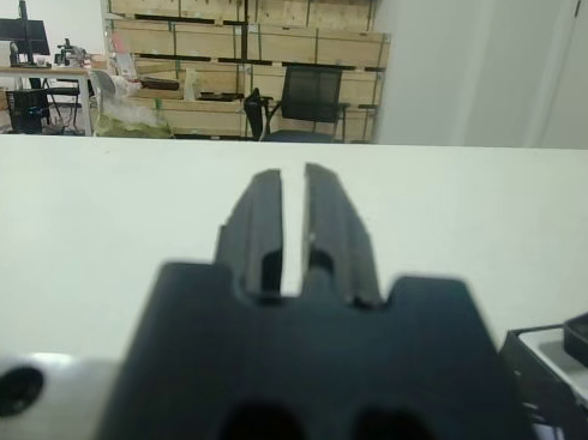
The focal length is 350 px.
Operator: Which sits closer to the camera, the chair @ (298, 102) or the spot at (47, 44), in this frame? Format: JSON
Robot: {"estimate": "chair @ (298, 102)"}
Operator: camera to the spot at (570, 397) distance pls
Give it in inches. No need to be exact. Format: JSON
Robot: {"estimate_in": 6}
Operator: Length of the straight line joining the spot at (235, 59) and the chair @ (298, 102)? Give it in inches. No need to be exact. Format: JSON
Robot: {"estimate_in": 23}
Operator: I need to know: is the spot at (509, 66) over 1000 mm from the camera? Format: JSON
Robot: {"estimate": true}
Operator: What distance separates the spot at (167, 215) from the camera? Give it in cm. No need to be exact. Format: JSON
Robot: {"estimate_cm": 34}
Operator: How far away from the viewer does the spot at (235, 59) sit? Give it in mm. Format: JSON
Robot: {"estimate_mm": 2494}
